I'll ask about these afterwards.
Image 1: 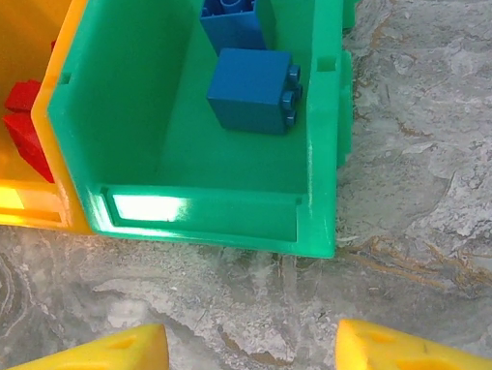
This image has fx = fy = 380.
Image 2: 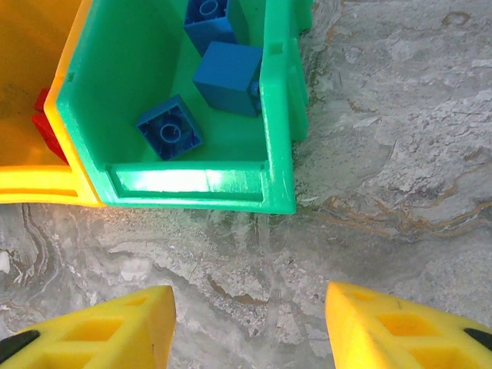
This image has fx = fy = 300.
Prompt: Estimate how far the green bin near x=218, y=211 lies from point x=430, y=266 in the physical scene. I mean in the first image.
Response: roughly 98 mm

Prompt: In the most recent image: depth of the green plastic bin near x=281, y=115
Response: The green plastic bin near x=281, y=115 sits about 124 mm away.

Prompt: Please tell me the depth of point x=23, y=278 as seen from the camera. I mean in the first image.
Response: Looks like 234 mm.

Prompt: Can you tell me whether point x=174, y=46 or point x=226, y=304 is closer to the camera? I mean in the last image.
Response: Point x=226, y=304 sits closer.

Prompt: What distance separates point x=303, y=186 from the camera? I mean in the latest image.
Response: I'd say 182 mm.

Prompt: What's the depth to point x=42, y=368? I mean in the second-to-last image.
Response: Close to 67 mm.

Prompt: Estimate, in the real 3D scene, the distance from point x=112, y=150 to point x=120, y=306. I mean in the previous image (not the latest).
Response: 87 mm

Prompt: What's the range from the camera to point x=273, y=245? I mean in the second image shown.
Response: Approximately 177 mm.

